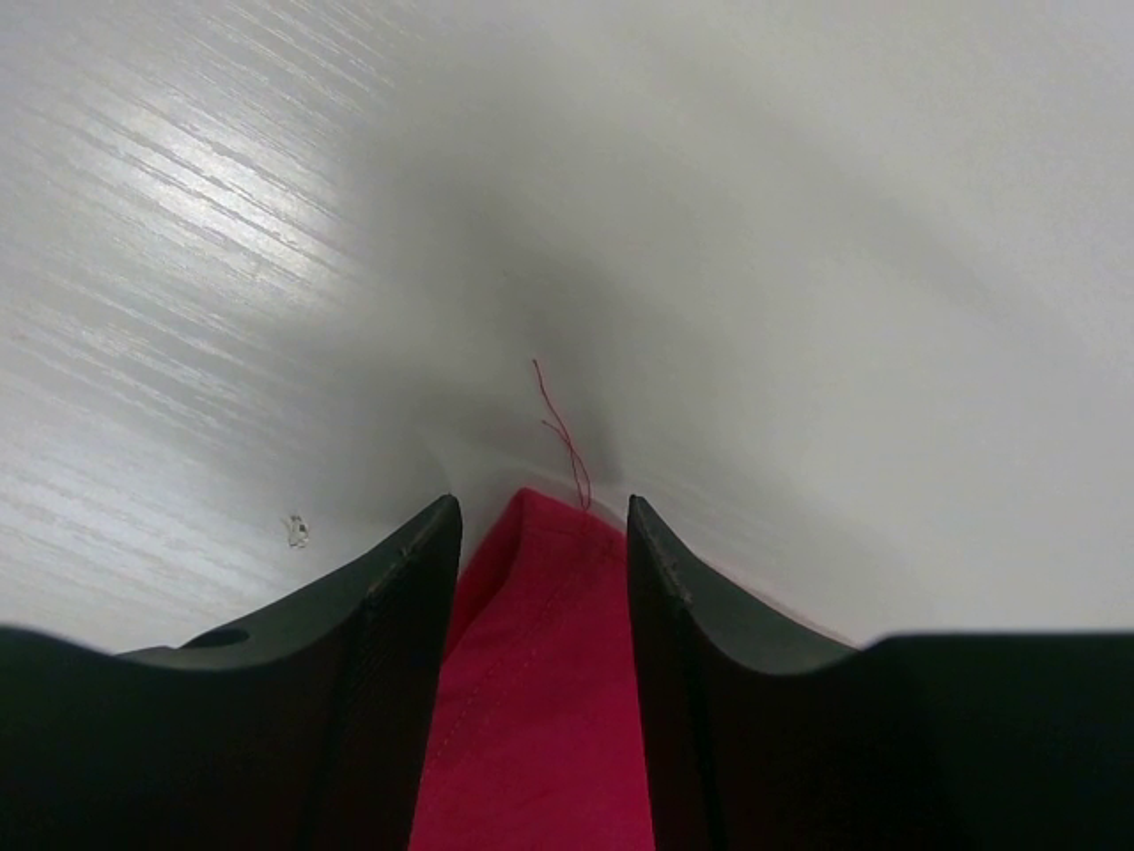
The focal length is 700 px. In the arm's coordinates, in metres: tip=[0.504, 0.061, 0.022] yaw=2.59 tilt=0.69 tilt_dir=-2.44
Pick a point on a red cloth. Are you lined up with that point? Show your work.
Red cloth: pixel (534, 757)
Spot straight below the gripper: (535, 504)
Offset right in the image ≈ 0.000 m
Offset up in the image ≈ -0.067 m
Image right, in the arm's axes = (cos(yaw), sin(yaw)) = (cos(2.59), sin(2.59)) = (-0.852, 0.524)
Image up, in the arm's axes = (-sin(yaw), cos(yaw)) = (-0.524, -0.852)
Move = offset right × image right + offset up × image up = 0.000 × (-0.852, 0.524) + (-0.067) × (-0.524, -0.852) = (0.035, 0.057) m
Goal = tip + move = (0.504, 0.061) + (0.035, 0.057) = (0.539, 0.118) m
Distance to move = √(0.035² + 0.057²) = 0.067 m
Lined up (within 0.02 m)? 0.067 ≥ 0.02, so no
